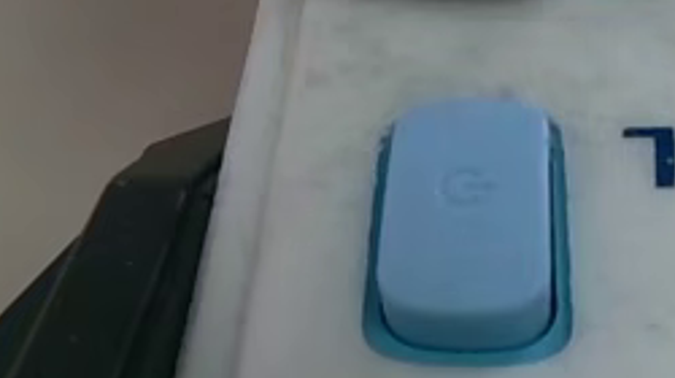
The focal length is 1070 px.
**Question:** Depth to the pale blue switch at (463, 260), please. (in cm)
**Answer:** approximately 6.6 centimetres

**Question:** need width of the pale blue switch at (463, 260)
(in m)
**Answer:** approximately 0.011 metres

